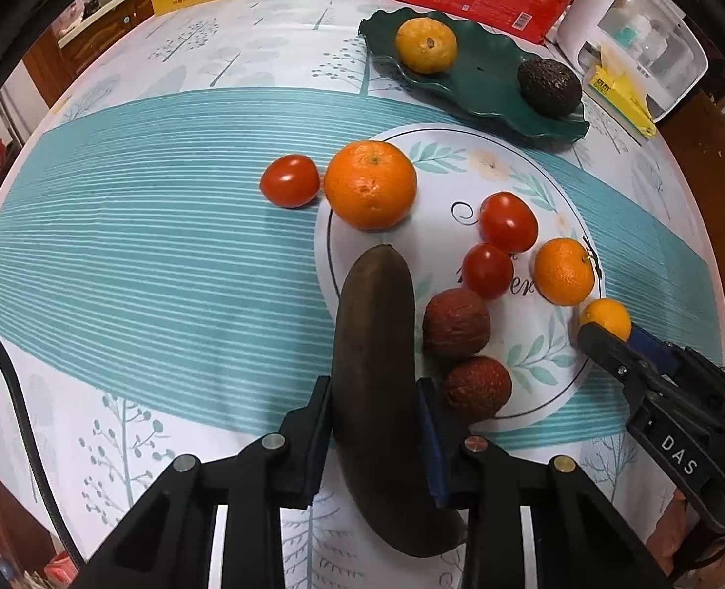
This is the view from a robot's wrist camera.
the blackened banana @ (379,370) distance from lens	9.7 cm.
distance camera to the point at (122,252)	13.4 cm.
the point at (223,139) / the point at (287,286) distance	11.7 cm.
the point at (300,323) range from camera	13.6 cm.
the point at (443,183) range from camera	17.2 cm.
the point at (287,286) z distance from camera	14.0 cm.
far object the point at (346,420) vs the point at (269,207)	The point at (269,207).
